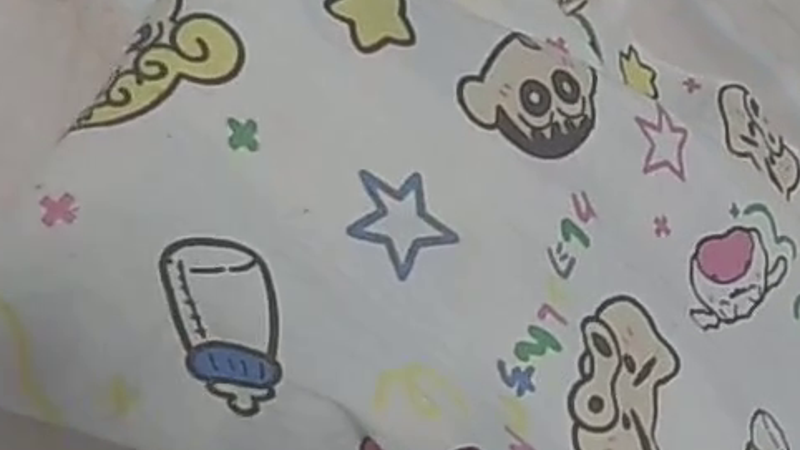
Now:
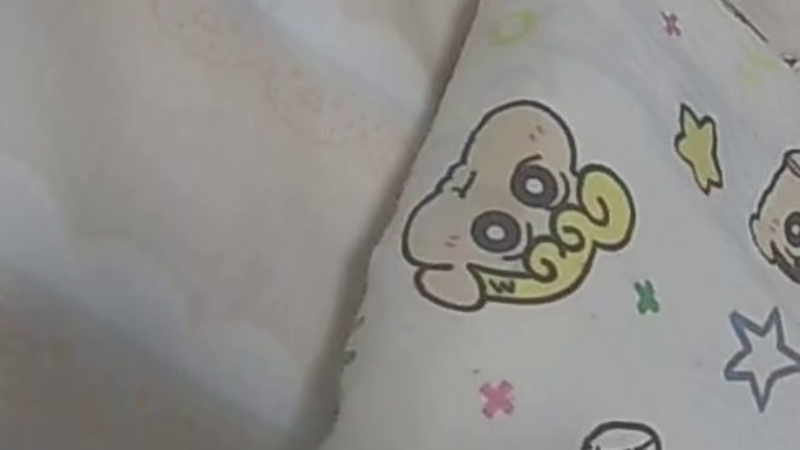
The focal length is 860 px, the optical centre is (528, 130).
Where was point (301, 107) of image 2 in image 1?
[111, 37]
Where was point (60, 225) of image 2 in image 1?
out of view
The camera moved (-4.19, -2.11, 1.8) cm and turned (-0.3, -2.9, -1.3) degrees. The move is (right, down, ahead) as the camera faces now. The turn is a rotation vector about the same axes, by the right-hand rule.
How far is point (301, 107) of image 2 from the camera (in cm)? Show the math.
In image 1: (111, 37)
Lens distortion: too large to triangulate
Depth ≈ 18.5 cm
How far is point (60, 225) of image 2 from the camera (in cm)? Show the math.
In image 1: out of view, so can't triangulate
Depth ≈ 14.4 cm
